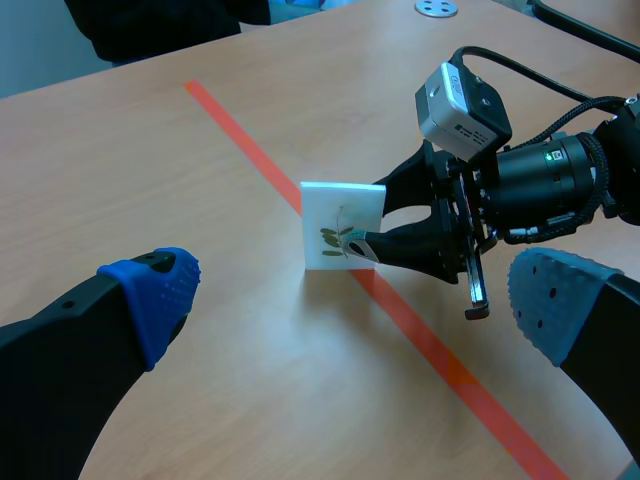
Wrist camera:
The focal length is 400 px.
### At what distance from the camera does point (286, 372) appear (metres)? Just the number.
0.283

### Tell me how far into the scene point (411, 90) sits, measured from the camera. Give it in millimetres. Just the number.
486

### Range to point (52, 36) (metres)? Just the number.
0.833

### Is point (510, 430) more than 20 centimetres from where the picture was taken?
yep

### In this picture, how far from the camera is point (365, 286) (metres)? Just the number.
0.326

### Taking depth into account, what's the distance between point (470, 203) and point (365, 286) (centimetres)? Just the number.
12.1

